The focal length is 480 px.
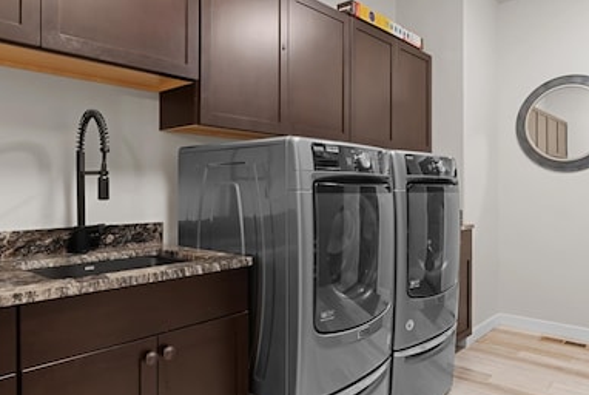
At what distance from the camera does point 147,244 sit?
219 centimetres

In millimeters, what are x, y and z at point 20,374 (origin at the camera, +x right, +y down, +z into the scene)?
(-699, 450, 1246)

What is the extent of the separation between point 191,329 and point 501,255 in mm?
3190

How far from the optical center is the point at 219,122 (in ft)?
6.70

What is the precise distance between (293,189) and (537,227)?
2.90 m

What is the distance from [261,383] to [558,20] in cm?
355

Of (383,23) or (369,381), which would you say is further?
(383,23)

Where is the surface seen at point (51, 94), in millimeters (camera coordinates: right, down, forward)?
(-969, -411, 1904)

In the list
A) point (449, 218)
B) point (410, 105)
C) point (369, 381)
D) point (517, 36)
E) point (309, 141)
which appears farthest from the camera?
point (517, 36)

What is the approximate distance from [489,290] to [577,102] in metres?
1.61

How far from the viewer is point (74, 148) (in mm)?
1979

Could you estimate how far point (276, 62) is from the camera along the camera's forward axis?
2294 mm

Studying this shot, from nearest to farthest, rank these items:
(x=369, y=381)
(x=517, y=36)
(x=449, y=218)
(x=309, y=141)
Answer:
(x=309, y=141) < (x=369, y=381) < (x=449, y=218) < (x=517, y=36)

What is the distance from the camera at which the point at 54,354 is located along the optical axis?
131 cm

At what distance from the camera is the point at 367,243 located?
206 cm

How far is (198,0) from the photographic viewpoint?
6.33 ft

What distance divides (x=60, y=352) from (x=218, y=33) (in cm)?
135

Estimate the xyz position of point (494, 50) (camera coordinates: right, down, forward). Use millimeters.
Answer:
(1674, -1237, 3985)

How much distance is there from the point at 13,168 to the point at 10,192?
0.09 metres

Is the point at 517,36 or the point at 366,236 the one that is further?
the point at 517,36

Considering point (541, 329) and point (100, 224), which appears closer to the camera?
point (100, 224)

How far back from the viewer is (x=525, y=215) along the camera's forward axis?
3.92 m

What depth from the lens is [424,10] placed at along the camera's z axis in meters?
3.71
